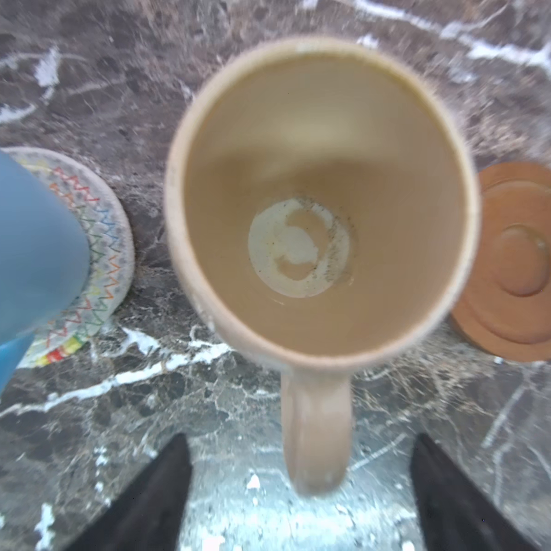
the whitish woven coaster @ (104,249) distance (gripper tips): 13.6 centimetres
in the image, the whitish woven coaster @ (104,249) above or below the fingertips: above
